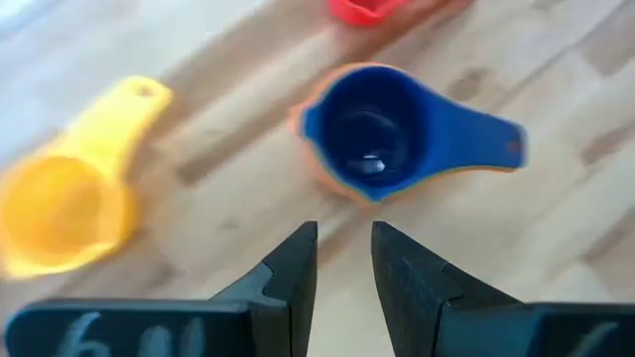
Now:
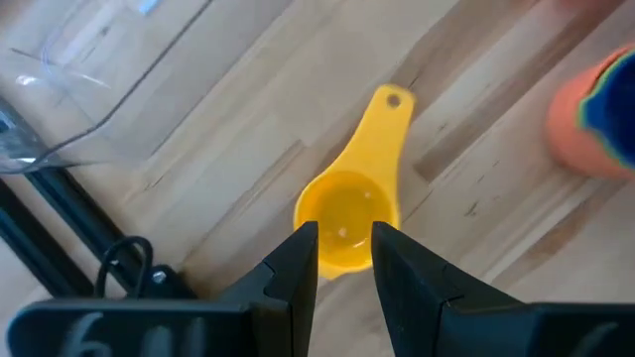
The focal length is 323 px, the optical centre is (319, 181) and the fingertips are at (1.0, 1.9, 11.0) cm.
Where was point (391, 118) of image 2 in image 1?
[133, 107]
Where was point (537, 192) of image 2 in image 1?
[300, 210]
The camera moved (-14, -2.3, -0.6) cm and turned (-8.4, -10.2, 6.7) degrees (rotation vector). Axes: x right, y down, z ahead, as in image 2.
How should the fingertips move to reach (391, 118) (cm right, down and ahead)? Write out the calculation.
Same point in image 1: (133, 107)
Lens distortion: small
Corrected for the turn = (133, 107) rotated by (8.4, 10.2, -6.7) degrees = (188, 82)
Disparity in x = 188 - 391 = -203 px
Pixels from centre = 188 - 319 = -131 px
Depth = (focal length · move right - pixels from centre · move ahead) / disparity = (323 · (-14) - (-131) · (-0.6)) / (-203) = (-4522 - 78.6) / (-203) = -4600.6 / (-203) = 22.7 cm
Right of the camera = (x - centre x) · depth / focal length = (391 - 319) · 22.7 / 323 = 5.1 cm
Down from the camera = (y - centre y) · depth / focal length = (118 - 181) · 22.7 / 323 = -4.4 cm
From the fingertips = (right, down, depth) - fingertips = (5.1, -4.4, 22.7) - (1.0, 1.9, 11.0) = (4.1, -6.3, 11.7) cm
Would the fingertips close on that exact spot? no
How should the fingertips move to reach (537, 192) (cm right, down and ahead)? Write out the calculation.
Same point in image 1: (300, 210)
Lens distortion: small
Corrected for the turn = (300, 210) rotated by (8.4, 10.2, -6.7) degrees = (358, 161)
Disparity in x = 358 - 537 = -179 px
Pixels from centre = 358 - 319 = 39 px
Depth = (focal length · move right - pixels from centre · move ahead) / disparity = (323 · (-14) - 39 · (-0.6)) / (-179) = (-4522 - (-23.4)) / (-179) = -4498.6 / (-179) = 25.1 cm
Right of the camera ≈ 17.2 cm
Down from the camera ≈ 0.9 cm
From the fingertips = (right, down, depth) - fingertips = (17.2, 0.9, 25.1) - (1.0, 1.9, 11.0) = (16.2, -1.0, 14.1) cm
Would the fingertips close on that exact spot? no
